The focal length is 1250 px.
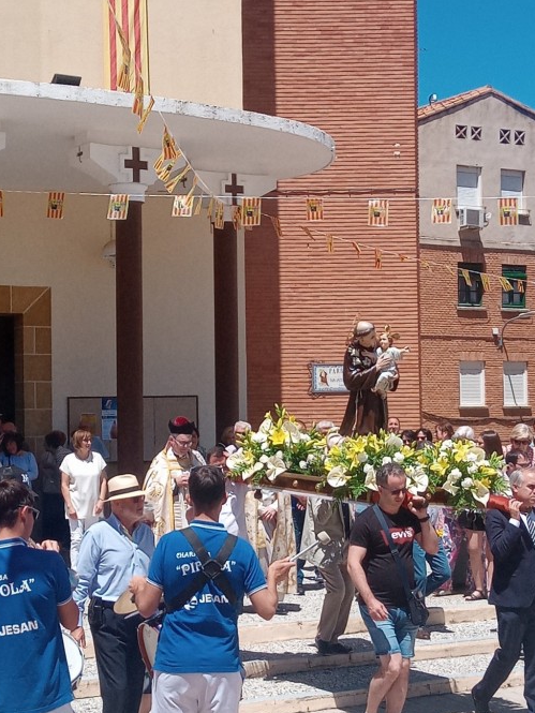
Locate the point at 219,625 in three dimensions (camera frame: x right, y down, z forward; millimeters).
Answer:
(-222, 1240, 5753)

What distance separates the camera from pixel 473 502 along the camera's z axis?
8.73 m

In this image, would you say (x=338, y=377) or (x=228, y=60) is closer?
(x=228, y=60)

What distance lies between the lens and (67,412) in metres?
16.5

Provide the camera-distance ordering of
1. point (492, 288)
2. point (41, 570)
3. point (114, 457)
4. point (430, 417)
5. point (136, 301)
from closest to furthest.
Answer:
point (41, 570) → point (136, 301) → point (114, 457) → point (430, 417) → point (492, 288)

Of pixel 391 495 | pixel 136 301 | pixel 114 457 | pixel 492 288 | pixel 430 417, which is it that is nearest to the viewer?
pixel 391 495

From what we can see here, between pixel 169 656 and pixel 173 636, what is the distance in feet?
0.30

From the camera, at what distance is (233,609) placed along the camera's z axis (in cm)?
581

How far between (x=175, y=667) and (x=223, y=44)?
38.0ft

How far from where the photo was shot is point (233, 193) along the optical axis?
15353 mm

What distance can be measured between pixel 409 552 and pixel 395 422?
5953 millimetres

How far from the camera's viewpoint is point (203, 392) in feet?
56.6

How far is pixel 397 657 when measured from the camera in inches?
307

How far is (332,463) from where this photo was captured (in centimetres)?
885

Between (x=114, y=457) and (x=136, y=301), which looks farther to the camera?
(x=114, y=457)

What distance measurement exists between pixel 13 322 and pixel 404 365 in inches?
234

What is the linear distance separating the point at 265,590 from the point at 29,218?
11.4 metres

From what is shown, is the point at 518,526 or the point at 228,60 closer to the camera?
the point at 518,526

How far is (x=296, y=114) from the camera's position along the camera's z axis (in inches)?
752

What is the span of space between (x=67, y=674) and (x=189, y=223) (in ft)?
41.2

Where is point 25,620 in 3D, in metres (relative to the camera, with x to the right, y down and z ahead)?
(-0.97, 1.06, 4.98)

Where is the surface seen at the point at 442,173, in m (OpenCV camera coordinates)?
(5.32, -5.59, 38.37)

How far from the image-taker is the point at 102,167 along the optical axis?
1334cm
